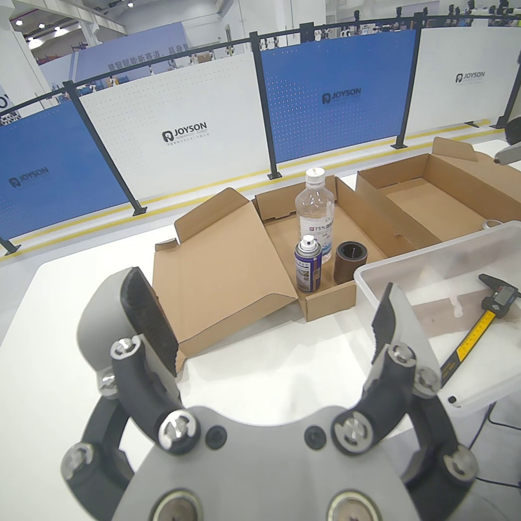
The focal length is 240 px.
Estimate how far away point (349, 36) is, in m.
1.86
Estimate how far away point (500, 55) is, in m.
2.06
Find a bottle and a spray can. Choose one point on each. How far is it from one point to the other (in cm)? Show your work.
Bottle: pixel (315, 203), depth ~ 37.9 cm
Spray can: pixel (308, 252), depth ~ 36.8 cm
Gap in the image plane ~ 8.1 cm
Depth gap = 37.9 - 36.8 = 1.1 cm
Distance = sqrt(gap in the image plane**2 + depth gap**2) = sqrt(8.1**2 + 1.1**2) = 8.2 cm
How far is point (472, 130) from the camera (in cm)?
257.2
